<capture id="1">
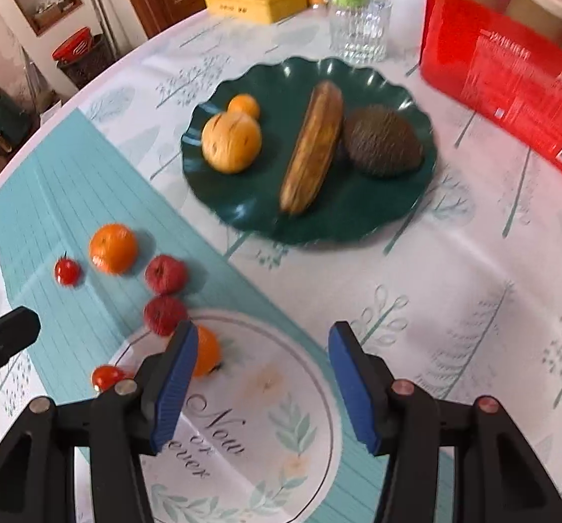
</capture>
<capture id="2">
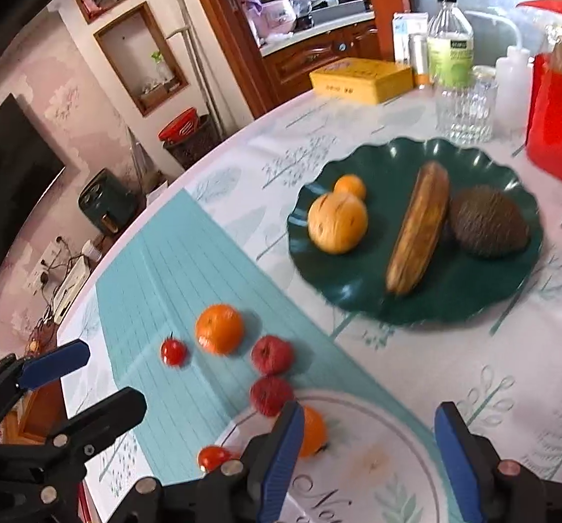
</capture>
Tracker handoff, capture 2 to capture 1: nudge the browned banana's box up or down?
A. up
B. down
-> A
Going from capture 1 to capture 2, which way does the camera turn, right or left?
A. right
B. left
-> B
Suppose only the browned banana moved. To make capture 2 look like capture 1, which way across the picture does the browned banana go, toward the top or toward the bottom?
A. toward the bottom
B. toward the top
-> B
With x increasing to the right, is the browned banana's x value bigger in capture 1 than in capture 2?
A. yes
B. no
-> B
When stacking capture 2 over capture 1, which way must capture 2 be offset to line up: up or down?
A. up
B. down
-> A
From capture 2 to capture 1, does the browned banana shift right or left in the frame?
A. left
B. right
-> A
